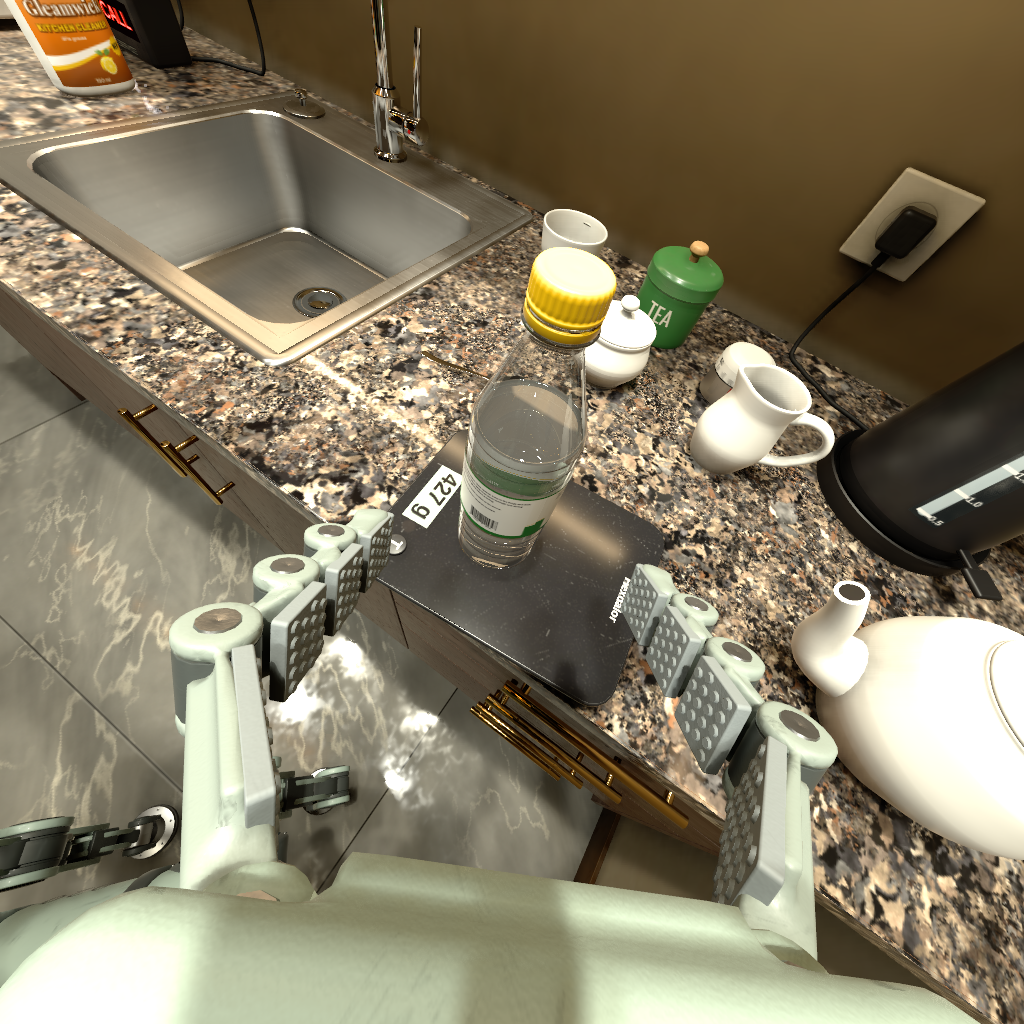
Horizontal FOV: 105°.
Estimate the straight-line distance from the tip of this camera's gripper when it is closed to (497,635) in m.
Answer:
0.152

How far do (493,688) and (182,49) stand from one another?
48.22 inches

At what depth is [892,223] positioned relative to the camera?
43.1cm

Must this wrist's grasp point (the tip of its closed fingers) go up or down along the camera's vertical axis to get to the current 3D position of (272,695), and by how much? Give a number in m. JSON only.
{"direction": "down", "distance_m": 0.018}

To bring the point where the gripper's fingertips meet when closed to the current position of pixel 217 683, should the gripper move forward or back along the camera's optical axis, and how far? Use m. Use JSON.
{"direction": "back", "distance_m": 0.082}

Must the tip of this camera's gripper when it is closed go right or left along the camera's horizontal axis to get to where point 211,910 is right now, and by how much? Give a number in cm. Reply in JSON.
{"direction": "left", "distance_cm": 2.4}

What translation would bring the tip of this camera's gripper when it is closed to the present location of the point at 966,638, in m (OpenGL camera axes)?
(0.283, -0.055, -0.095)

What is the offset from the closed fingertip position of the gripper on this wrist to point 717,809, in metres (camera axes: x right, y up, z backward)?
(0.142, -0.182, -0.122)

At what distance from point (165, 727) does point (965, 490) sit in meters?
1.489

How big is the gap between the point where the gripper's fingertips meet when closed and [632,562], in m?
0.213

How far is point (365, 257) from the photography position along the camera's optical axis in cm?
76.6

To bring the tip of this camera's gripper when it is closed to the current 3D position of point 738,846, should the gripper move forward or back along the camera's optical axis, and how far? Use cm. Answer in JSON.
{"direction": "back", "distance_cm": 7.9}

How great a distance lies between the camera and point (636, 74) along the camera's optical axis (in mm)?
484

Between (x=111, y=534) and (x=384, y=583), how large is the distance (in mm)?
1386

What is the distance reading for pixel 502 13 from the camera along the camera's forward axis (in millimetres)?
514

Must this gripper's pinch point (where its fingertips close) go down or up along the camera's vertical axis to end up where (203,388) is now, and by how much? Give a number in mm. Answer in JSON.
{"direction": "up", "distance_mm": 140}

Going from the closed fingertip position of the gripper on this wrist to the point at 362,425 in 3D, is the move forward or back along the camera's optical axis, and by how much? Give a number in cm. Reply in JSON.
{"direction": "forward", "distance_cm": 23.0}

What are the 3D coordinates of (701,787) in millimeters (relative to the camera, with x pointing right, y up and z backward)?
(133, -194, -274)

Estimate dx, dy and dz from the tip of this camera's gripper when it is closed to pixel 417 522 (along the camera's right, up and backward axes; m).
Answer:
(-0.077, 0.015, -0.169)

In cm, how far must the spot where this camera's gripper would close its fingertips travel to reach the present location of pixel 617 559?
20.6
